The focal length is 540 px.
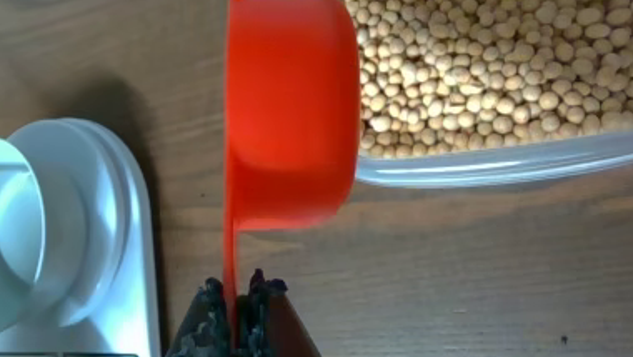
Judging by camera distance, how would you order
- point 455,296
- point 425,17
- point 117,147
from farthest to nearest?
point 117,147
point 455,296
point 425,17

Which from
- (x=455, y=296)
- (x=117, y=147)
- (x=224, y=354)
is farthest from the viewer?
(x=117, y=147)

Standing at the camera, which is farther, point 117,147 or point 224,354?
point 117,147

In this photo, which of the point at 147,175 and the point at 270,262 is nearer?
the point at 270,262

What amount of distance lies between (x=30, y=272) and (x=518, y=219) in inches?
11.67

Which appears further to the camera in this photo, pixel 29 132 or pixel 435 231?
pixel 29 132

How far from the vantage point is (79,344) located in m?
0.341

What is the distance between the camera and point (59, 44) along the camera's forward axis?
0.401 meters

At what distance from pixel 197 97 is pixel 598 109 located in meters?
0.225

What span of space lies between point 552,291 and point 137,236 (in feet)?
0.740

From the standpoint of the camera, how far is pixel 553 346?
26.7 cm

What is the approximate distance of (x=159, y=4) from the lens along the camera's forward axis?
1.202ft

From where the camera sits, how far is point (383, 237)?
0.297m

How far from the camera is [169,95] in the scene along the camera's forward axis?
356 millimetres

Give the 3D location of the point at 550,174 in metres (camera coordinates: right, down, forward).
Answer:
(0.083, -0.002, 0.211)

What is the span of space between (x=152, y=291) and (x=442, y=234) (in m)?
0.175

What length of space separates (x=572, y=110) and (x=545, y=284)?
0.290ft

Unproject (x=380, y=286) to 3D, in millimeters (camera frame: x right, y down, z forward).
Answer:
(32, 56, 296)

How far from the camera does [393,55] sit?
249 mm

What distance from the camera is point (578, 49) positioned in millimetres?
226

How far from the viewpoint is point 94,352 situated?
0.336 metres

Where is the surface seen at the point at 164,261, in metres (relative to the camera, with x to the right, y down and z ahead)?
(-0.100, 0.054, 0.347)

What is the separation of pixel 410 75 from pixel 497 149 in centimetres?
5.1
